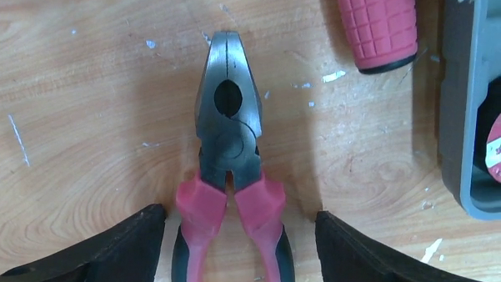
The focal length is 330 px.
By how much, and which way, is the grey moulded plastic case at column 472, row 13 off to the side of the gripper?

Right 0.069 m.

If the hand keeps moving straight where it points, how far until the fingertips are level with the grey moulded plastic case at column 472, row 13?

0.017 m.

